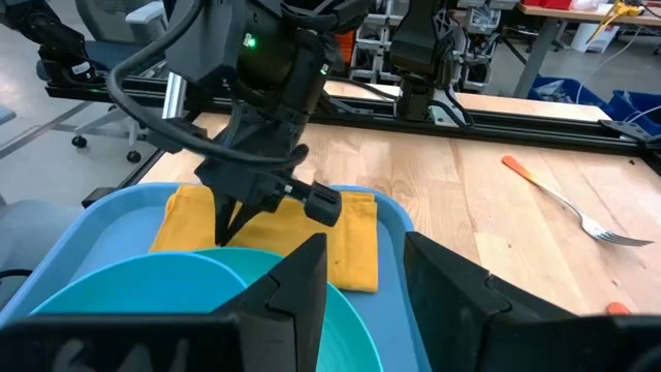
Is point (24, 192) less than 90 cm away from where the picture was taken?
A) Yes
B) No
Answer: B) No
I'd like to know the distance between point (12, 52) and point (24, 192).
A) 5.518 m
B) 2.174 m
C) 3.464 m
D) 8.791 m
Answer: B) 2.174 m
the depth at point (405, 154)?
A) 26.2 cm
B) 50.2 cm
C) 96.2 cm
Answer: B) 50.2 cm
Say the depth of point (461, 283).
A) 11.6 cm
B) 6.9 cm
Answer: B) 6.9 cm
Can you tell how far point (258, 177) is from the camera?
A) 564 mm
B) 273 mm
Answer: B) 273 mm
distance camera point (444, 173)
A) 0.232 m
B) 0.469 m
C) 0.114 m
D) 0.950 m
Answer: B) 0.469 m
